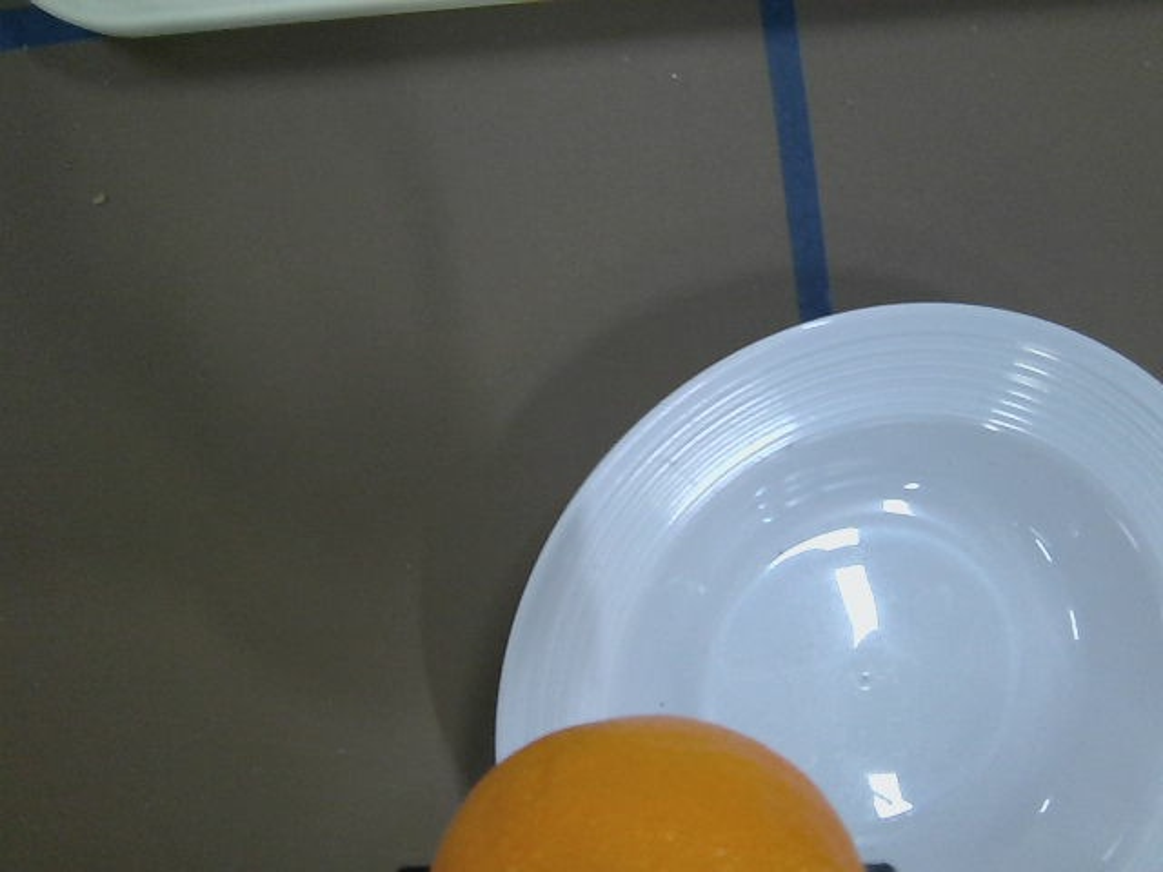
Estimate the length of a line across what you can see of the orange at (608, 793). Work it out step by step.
Actual size ≈ 6.8 cm
Edge pixels: (471, 793), (820, 793)
Size in pixels = 820 - 471 = 349 px
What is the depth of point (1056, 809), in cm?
24.6
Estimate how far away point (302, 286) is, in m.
0.23
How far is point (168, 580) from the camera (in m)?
0.24
